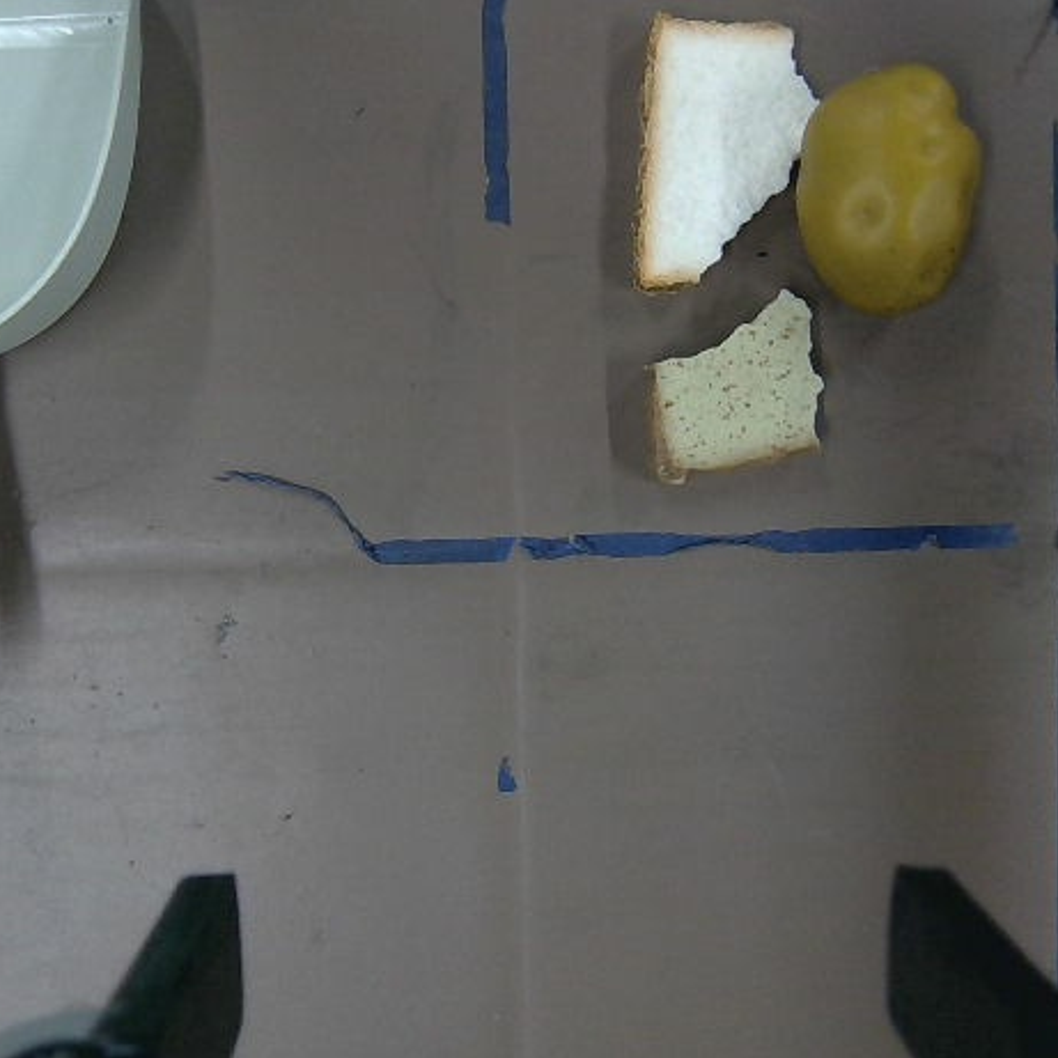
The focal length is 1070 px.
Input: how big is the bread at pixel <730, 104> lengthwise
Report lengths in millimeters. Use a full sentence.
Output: In the real world, the longest dimension of the bread at pixel <730, 104> is about 90 millimeters.
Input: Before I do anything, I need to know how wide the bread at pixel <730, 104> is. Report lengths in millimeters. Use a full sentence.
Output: The physical width of the bread at pixel <730, 104> comes out to 61 millimeters.
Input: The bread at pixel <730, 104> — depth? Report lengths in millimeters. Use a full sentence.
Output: From the lens, the bread at pixel <730, 104> is about 422 millimeters away.
